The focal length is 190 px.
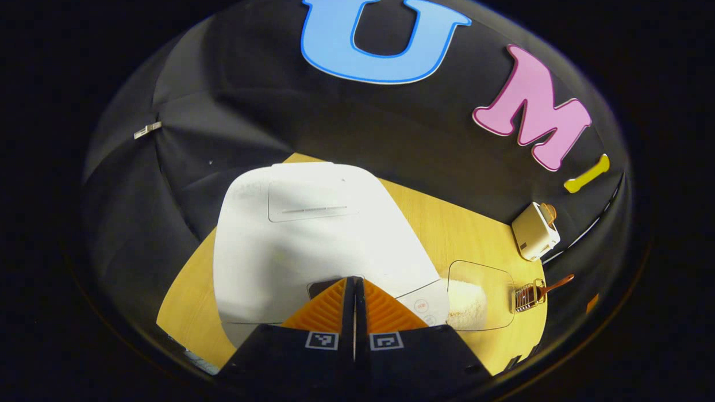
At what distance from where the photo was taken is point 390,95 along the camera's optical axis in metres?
0.324

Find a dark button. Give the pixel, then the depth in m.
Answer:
(318,287), 0.149 m

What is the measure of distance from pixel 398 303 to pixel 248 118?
602mm

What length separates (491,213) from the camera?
57.5cm

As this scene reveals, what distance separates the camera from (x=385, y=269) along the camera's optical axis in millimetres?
177

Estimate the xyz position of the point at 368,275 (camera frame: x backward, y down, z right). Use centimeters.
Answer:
(-16.8, 8.4, 1.1)

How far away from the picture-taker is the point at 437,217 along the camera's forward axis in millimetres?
554

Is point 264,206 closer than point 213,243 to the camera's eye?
Yes

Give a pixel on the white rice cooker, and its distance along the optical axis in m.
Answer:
(310,222), 0.206 m

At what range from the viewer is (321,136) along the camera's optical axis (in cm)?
47.7

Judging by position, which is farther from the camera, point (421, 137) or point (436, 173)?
point (436, 173)

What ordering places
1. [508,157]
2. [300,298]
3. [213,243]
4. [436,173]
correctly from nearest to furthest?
[300,298]
[213,243]
[508,157]
[436,173]

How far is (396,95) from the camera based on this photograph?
319mm

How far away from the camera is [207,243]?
0.293 m

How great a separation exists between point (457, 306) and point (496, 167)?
0.417m

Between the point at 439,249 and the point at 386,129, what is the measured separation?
1.246 ft

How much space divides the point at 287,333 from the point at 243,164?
2.183 feet

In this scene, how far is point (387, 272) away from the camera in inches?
6.86

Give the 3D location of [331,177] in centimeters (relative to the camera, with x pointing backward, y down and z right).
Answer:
(-28.2, -4.1, -4.0)
